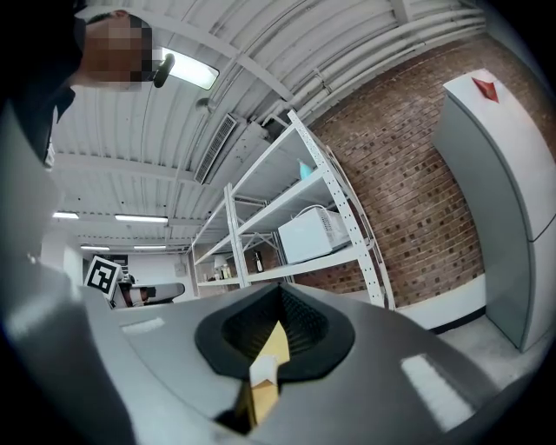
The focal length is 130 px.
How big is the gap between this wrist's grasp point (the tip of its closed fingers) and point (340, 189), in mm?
551

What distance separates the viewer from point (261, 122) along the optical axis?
1365 mm

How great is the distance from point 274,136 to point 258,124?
0.323m

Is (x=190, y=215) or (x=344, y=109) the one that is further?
(x=190, y=215)

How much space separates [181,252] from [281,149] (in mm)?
6340

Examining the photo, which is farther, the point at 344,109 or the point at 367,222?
the point at 344,109

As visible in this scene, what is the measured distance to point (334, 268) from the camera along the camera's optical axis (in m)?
1.156

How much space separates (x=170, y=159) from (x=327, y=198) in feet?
7.433

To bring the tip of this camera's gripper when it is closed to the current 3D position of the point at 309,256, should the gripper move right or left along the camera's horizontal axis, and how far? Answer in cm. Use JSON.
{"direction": "right", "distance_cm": 15.4}

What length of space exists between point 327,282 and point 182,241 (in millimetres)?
5442

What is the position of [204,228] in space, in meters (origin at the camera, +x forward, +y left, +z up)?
(1.806, 1.166, -0.157)

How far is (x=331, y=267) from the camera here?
1182 millimetres

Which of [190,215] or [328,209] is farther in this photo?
[190,215]

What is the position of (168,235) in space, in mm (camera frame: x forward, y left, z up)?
(3767, 4036, -616)

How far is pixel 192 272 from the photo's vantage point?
4.864 metres

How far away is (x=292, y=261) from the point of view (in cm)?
74.2

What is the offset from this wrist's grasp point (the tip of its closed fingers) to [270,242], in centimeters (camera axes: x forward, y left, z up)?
(139.0, 12.3, -23.9)

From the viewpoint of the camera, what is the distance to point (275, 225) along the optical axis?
1.268 metres

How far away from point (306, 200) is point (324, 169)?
334 mm

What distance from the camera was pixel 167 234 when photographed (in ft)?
11.995

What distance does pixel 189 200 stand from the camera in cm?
263.7

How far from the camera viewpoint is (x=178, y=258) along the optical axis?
4852 millimetres

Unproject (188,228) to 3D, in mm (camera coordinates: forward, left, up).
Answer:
(3878, 3140, -351)

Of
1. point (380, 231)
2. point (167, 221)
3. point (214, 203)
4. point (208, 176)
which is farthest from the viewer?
point (214, 203)

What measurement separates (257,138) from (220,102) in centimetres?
63.5

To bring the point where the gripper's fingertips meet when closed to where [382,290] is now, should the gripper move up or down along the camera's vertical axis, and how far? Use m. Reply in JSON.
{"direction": "down", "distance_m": 0.485}

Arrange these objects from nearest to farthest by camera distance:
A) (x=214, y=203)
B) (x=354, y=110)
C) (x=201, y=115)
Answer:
1. (x=354, y=110)
2. (x=201, y=115)
3. (x=214, y=203)
